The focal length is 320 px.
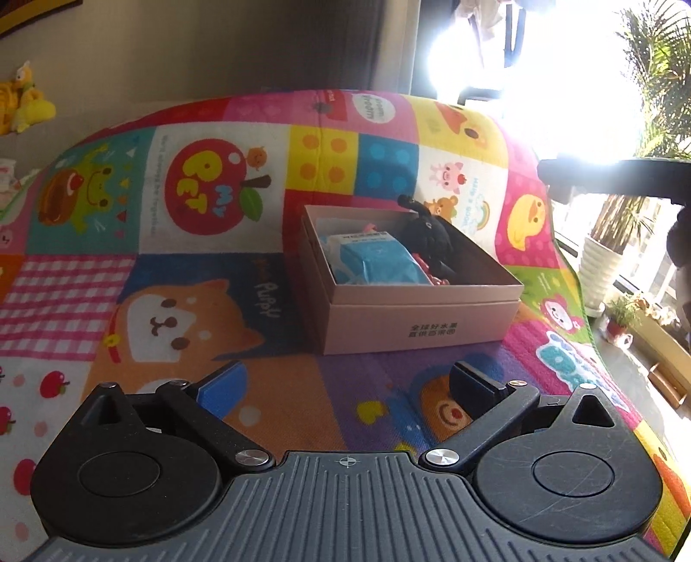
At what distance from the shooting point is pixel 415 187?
47.8 cm

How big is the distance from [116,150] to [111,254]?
0.149 meters

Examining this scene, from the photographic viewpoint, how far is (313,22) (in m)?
0.917

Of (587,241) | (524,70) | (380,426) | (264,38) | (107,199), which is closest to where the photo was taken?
(380,426)

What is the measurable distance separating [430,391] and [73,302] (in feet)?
1.227

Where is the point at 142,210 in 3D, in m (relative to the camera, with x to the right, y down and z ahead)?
(-0.267, -0.099, 0.356)

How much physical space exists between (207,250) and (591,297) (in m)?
1.809

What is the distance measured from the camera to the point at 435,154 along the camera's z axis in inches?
18.66

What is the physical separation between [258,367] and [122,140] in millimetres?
382

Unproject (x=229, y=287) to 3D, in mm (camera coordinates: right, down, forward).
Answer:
(-126, 1, 335)

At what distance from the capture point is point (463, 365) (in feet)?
0.410

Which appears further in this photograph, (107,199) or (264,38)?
(264,38)

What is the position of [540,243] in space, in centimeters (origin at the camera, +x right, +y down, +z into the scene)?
(42.6, -9.2, 61.0)

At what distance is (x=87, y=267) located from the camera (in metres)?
0.314

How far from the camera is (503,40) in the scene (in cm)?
188.0

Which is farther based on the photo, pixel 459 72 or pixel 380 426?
pixel 459 72

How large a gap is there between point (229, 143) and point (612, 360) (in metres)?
1.741

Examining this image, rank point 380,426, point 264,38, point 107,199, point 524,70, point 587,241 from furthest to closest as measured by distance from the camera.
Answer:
1. point 524,70
2. point 587,241
3. point 264,38
4. point 107,199
5. point 380,426

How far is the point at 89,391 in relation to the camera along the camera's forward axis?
0.597 feet

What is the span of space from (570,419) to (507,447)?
0.077 feet

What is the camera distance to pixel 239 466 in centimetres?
5.8

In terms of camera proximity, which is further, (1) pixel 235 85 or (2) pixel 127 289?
(1) pixel 235 85

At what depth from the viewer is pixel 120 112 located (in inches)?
29.12
